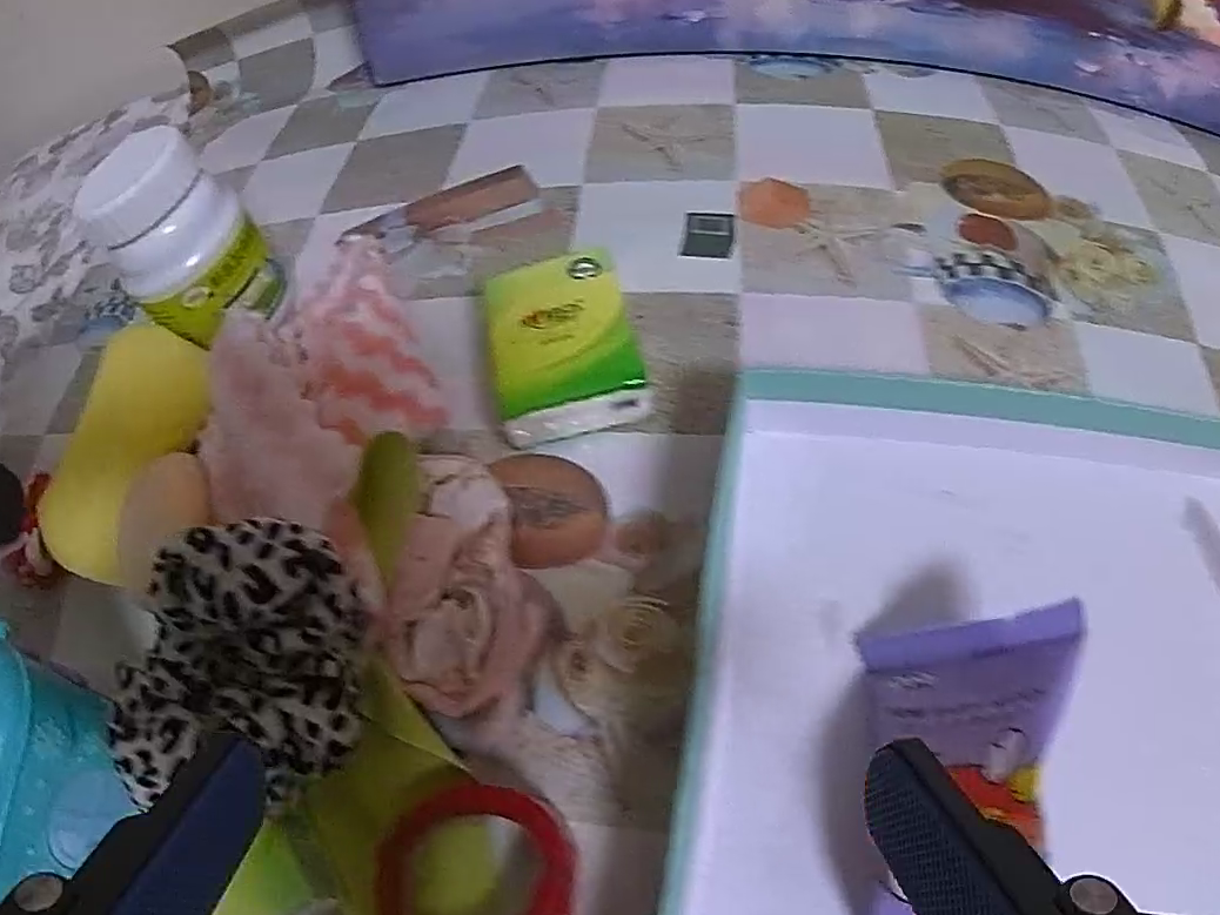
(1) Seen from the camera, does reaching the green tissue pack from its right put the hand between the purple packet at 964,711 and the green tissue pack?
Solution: yes
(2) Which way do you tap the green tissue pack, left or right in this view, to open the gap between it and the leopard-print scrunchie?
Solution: right
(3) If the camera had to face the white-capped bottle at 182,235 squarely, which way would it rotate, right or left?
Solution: left
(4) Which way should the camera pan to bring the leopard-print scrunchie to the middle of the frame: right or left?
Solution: left
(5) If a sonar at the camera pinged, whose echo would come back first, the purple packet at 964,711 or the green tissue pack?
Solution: the purple packet
